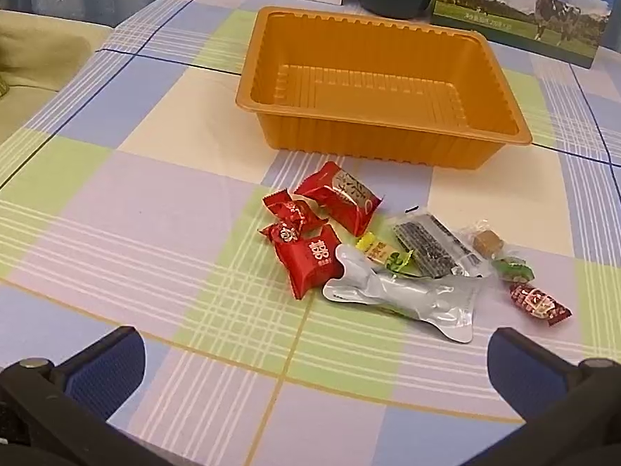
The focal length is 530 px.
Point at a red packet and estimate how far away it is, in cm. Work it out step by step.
Pixel: (351, 205)
Endpoints: (311, 175), (370, 218)
Apparent span = sqrt((370 - 311)**2 + (218 - 175)**2) = 73 px
Physical span ~ 6.0 cm
Depth = focal length * physical span / apparent span = 530 * 6.0 / 73 = 43.6 cm
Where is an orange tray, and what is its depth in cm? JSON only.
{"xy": [367, 87], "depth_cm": 59.8}
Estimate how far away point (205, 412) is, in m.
0.305
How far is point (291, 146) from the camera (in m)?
0.496
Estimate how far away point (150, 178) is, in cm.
45.4
